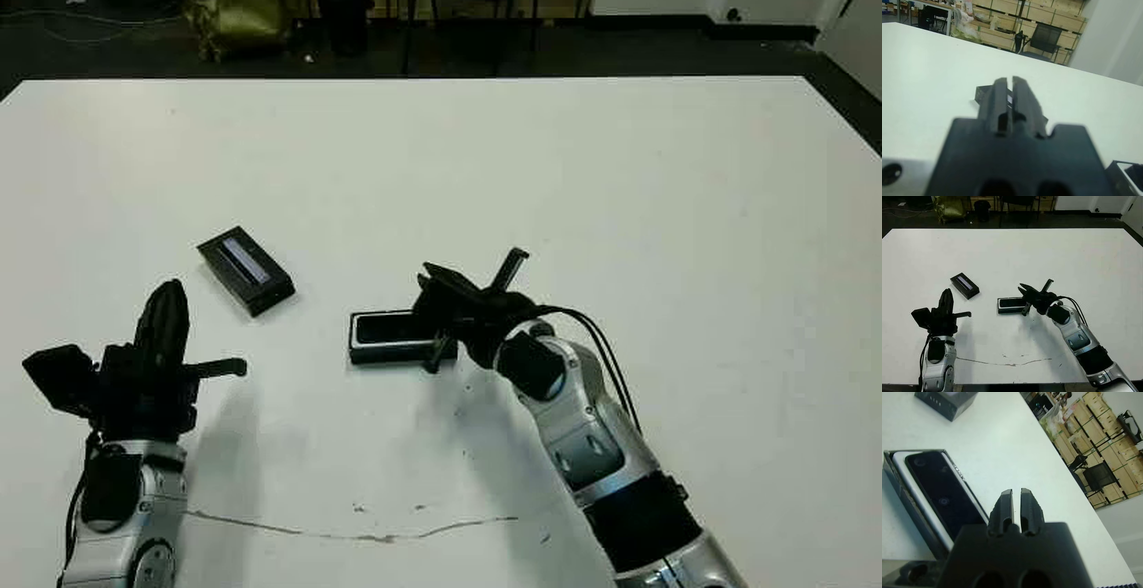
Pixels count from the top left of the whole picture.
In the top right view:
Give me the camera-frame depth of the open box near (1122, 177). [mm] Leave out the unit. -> 166
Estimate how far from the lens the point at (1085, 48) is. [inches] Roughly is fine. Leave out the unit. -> 102
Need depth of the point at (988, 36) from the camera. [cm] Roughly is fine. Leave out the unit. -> 268
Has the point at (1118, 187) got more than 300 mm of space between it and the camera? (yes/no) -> no
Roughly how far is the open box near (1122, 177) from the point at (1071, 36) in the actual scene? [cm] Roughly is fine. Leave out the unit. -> 302
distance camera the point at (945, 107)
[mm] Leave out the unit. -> 222
